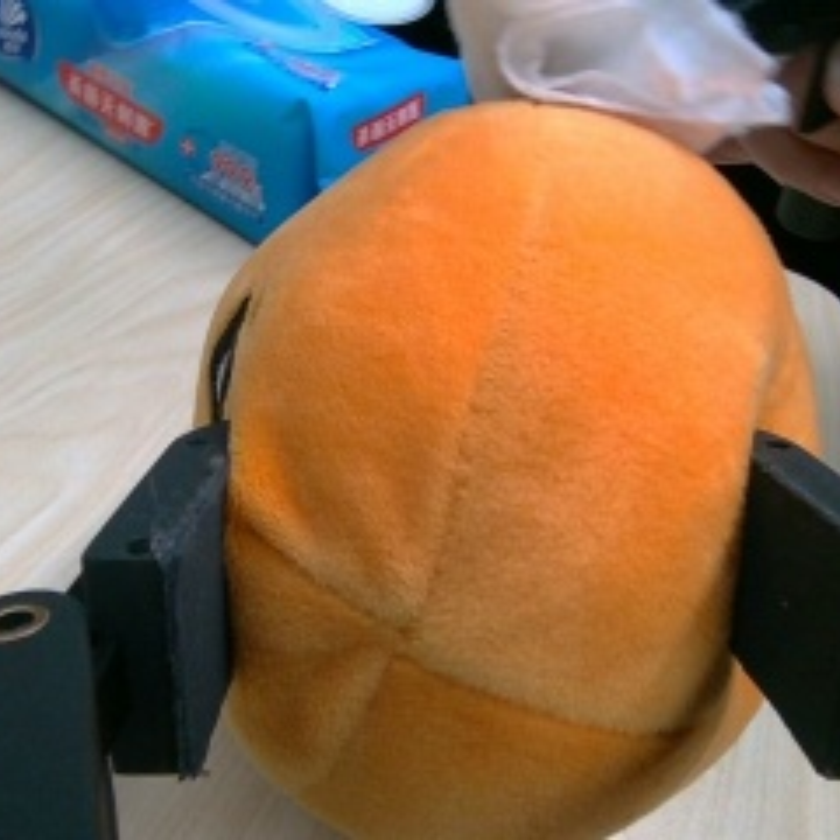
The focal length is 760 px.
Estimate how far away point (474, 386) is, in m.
0.078
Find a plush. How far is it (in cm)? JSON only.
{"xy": [505, 355], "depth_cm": 7.9}
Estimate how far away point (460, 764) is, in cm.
7.9
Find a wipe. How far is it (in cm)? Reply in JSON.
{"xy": [659, 61], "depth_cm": 11.6}
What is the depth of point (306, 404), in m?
0.083
